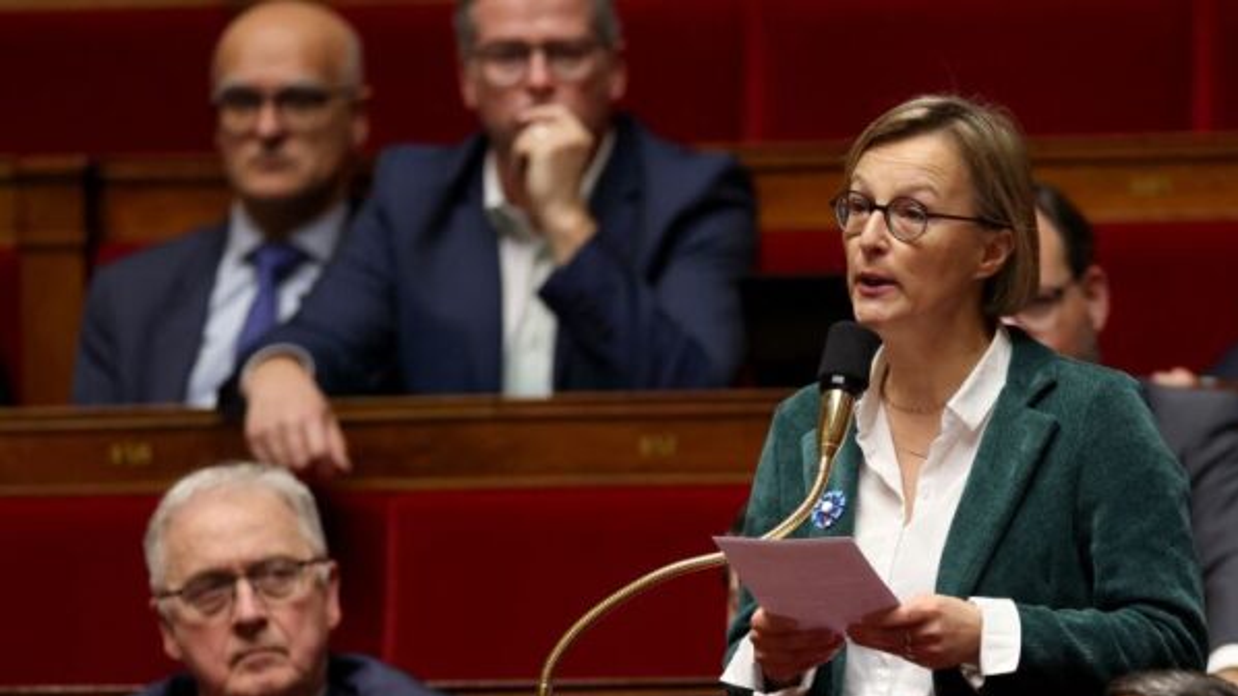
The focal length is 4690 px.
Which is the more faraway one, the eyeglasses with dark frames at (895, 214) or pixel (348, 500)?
pixel (348, 500)
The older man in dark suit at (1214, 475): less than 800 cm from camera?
yes
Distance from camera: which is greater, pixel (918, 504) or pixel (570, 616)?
pixel (570, 616)
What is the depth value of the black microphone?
402 cm
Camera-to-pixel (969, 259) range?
408 cm
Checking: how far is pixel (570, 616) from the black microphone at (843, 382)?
129 cm
